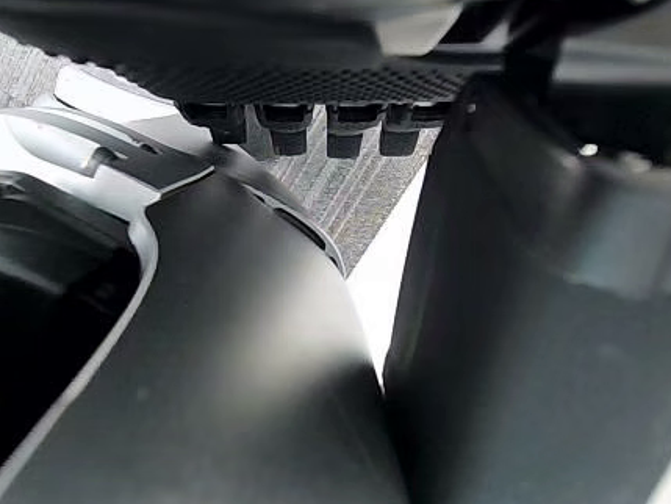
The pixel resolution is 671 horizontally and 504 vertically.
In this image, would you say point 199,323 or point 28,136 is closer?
point 199,323

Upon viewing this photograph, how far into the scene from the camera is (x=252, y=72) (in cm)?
7.0

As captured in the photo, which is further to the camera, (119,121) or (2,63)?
(2,63)

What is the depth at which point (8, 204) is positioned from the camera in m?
0.084

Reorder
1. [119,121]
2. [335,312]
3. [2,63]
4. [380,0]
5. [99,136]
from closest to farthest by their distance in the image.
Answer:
[380,0], [335,312], [99,136], [119,121], [2,63]

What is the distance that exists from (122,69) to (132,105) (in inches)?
4.39

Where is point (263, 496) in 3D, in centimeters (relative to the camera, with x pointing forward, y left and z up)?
(5.3, 0.8, -2.7)

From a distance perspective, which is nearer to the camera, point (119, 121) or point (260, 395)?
point (260, 395)

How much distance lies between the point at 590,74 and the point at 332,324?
0.192 feet

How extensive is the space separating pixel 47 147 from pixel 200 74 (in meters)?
0.067

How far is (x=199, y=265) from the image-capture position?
0.076m

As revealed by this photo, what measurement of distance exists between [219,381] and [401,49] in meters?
0.049

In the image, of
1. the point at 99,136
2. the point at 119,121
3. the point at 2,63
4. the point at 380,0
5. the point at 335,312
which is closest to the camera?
the point at 380,0

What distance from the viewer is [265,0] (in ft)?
0.158

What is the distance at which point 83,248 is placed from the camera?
0.258 ft

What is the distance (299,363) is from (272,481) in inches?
0.79

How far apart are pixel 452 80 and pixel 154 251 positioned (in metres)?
0.056

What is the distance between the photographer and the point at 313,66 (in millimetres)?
66

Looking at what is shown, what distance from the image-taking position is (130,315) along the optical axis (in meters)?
0.059

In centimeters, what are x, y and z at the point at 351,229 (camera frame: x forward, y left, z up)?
(64.1, -2.1, 3.1)

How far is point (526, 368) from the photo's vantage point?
2.03 inches

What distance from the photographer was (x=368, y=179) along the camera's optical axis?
62.6cm

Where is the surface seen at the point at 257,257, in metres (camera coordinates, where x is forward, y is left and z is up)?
(0.090, 0.015, -0.001)
